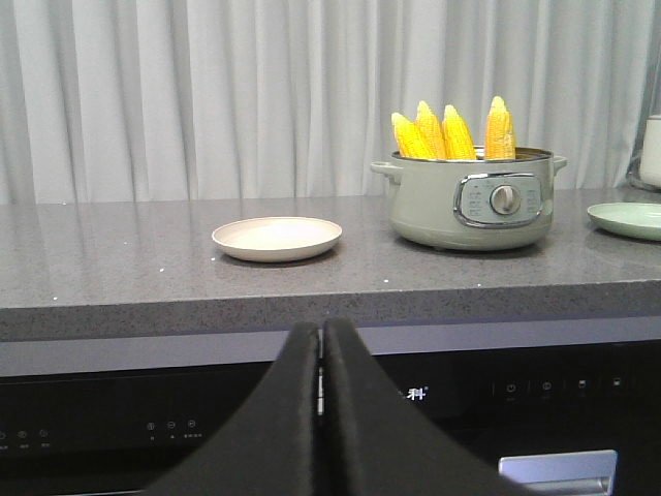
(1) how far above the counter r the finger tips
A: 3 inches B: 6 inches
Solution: B
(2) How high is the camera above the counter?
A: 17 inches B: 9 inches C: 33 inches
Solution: B
